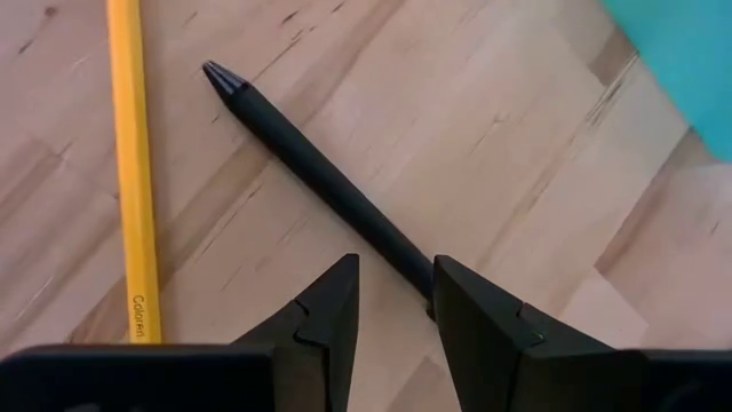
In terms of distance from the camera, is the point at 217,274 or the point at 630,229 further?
the point at 630,229

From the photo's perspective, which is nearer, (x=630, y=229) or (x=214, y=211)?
(x=214, y=211)

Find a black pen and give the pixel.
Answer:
(326,182)

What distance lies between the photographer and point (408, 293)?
0.416ft

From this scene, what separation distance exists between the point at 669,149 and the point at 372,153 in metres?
0.133

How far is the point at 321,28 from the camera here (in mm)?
114

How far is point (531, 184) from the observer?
0.138 metres

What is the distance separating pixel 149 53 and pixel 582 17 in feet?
0.496

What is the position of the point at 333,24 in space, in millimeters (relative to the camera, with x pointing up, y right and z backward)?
(57, -11, -115)

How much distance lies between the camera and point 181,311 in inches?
4.23

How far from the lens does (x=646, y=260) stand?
15.7 centimetres

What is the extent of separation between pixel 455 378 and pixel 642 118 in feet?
0.450

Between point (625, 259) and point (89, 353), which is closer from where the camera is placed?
point (89, 353)

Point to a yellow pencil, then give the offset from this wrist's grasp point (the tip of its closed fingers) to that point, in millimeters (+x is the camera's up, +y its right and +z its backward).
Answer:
[135, 172], offset (29, -73, 10)

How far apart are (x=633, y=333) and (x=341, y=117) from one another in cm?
15.2

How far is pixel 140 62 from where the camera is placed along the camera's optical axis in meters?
0.100

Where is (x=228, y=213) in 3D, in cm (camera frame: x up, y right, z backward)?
(-0.1, -4.2, -11.0)

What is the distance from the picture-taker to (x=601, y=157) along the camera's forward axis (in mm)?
147

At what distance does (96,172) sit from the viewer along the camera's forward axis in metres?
0.100
